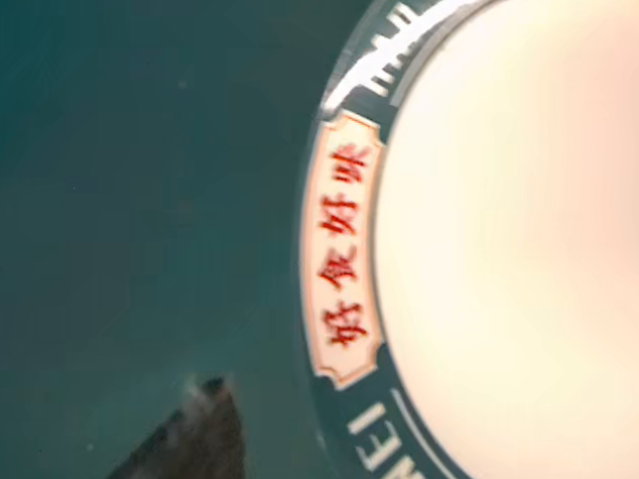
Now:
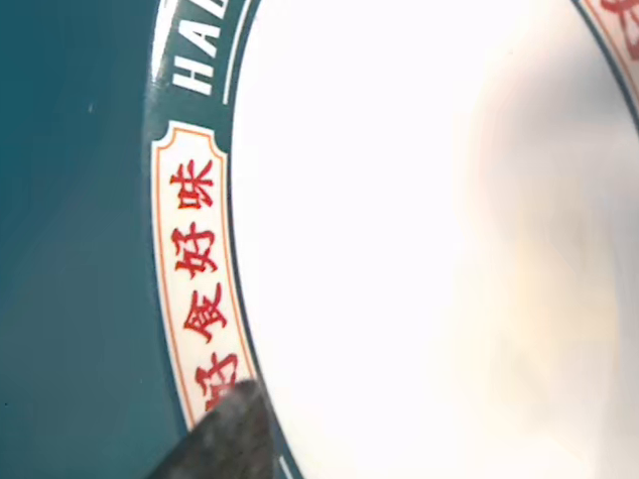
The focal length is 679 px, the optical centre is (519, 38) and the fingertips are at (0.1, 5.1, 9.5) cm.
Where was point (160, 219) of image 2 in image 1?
[314, 184]
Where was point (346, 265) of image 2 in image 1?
[487, 242]
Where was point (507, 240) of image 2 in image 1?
out of view
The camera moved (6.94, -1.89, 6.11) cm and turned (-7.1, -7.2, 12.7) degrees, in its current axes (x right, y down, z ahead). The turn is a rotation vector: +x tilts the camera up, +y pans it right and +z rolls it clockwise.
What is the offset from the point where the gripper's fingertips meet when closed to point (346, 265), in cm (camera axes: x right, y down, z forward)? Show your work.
Match in image 1: (487, 242)
Lens distortion: small
With the camera's turn undone = (487, 242) rotated by (7.1, 7.2, -12.7) degrees = (607, 147)
Shift in x = 607 − 346 = 261 px
Pixels from centre = 607 − 519 = 88 px
Depth = (focal length × move right − pixels from centre × move ahead) ÷ shift = (679 × 6.94 − 88 × 6.11) ÷ 261 = (4712.26 − 537.68) ÷ 261 = 4174.58 ÷ 261 = 16.0 cm
Right of the camera ≈ -4.1 cm
Down from the camera ≈ 5.0 cm
From the fingertips = (right, down, depth) − fingertips = (-4.1, 5.0, 16.0) − (0.1, 5.1, 9.5) = (-4.2, -0.1, 6.5) cm
Between the fingers? no
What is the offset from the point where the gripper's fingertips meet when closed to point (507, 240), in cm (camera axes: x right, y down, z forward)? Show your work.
Match in image 1: out of view, so can't triangulate
Estimated depth ≈ 12.6 cm
Right of the camera ≈ -0.2 cm
Down from the camera ≈ 3.5 cm
From the fingertips = (right, down, depth) − fingertips = (-0.2, 3.5, 12.6) − (0.1, 5.1, 9.5) = (-0.3, -1.6, 3.1) cm
Between the fingers? no
